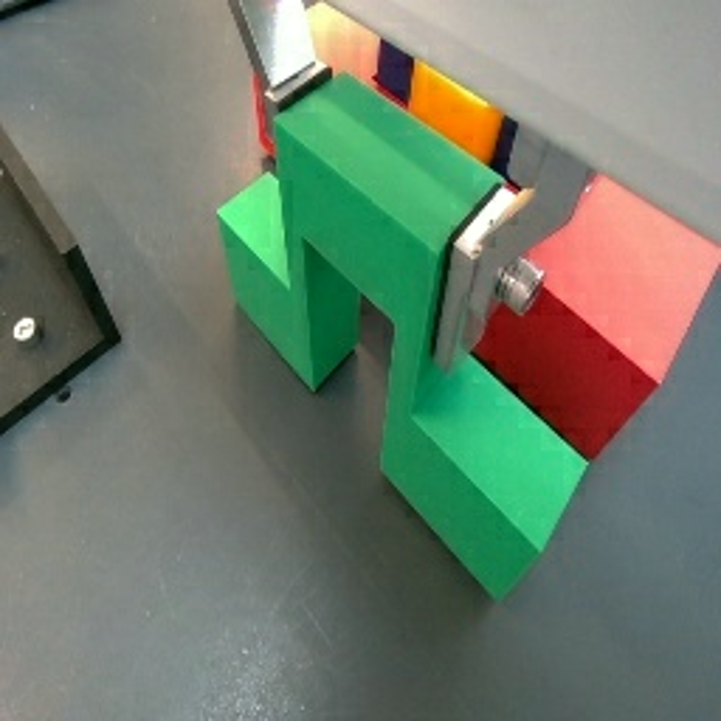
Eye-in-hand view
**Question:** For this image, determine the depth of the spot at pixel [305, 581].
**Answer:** About 6.7 in.

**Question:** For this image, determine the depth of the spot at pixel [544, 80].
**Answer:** About 2.7 in.

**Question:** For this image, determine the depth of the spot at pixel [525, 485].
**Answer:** About 5.5 in.

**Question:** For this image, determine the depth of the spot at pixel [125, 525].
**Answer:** About 6.9 in.

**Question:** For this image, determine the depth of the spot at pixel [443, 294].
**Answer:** About 4.8 in.

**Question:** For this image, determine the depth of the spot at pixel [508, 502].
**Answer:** About 5.4 in.

